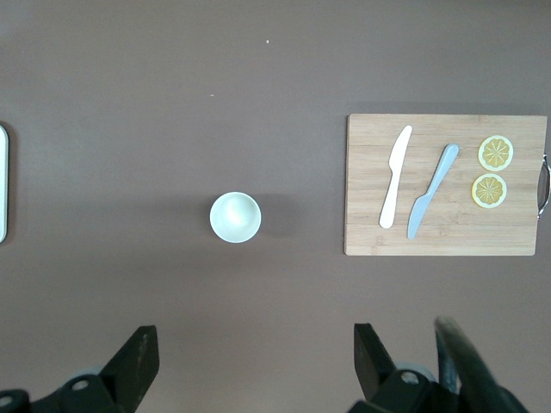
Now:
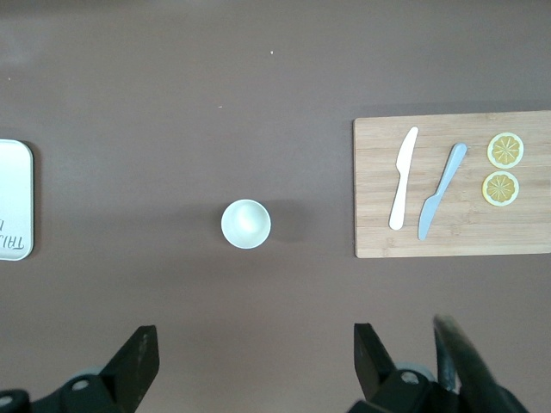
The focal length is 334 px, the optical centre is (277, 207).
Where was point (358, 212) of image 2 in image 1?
[349, 209]
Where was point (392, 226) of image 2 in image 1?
[382, 224]
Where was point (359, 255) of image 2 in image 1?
[348, 253]
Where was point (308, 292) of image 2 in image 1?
[296, 288]
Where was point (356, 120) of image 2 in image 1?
[351, 115]
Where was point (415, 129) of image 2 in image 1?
[409, 128]
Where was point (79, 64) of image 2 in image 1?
[62, 42]
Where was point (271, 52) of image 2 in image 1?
[267, 42]
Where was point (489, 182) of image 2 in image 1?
[478, 184]
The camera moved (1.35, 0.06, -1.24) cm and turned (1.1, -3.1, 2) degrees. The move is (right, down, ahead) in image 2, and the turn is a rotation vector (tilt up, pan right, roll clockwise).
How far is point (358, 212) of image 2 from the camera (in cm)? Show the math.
Same point in image 1: (349, 209)
Lens distortion: small
With the camera's turn undone = (349, 209) rotated by (-1.1, 3.1, -2) degrees = (368, 213)
Disparity in x = 368 − 358 = 10 px
Pixels from centre = 368 − 277 = 91 px
Depth = (focal length × move right − pixels from centre × move ahead) / disparity = (334 × 1.35 − 91 × (-1.24)) / 10 = (450.9 − (-112.84)) / 10 = 563.74 / 10 = 56.4 cm
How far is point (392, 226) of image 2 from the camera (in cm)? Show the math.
Same point in image 1: (382, 224)
Lens distortion: small
With the camera's turn undone = (382, 224) rotated by (-1.1, 3.1, -2) degrees = (403, 227)
Disparity in x = 403 − 392 = 11 px
Pixels from centre = 403 − 277 = 126 px
Depth = (focal length × move right − pixels from centre × move ahead) / disparity = (334 × 1.35 − 126 × (-1.24)) / 11 = (450.9 − (-156.24)) / 11 = 607.14 / 11 = 55.2 cm
